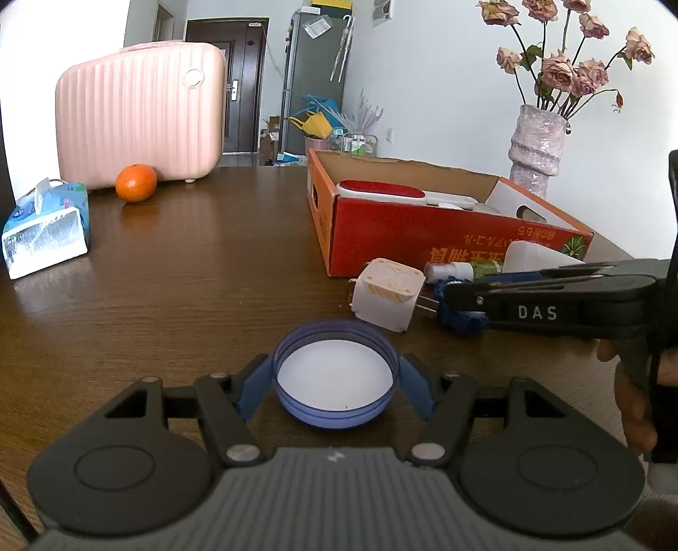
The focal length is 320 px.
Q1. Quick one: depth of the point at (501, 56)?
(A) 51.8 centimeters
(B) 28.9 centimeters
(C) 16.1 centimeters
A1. A

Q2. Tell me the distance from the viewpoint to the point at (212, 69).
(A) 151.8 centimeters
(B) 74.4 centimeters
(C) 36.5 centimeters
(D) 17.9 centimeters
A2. C

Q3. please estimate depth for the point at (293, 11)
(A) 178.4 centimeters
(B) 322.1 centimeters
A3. B

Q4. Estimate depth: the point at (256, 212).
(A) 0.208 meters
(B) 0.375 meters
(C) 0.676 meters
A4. B

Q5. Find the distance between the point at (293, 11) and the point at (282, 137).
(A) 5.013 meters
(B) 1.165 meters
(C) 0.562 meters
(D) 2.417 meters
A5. D

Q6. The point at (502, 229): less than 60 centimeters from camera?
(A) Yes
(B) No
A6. A

